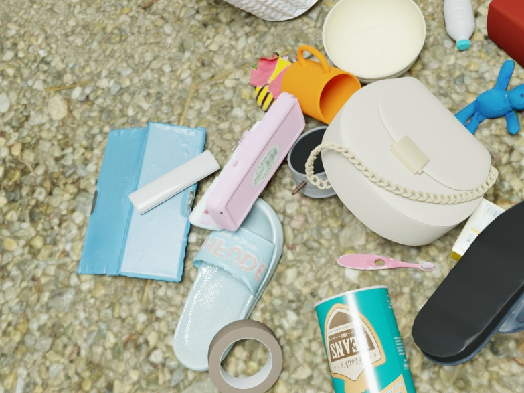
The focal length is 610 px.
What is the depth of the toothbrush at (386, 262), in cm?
83.6
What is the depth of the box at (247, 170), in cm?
84.6
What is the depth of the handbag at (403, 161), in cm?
80.2
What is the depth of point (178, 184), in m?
0.869
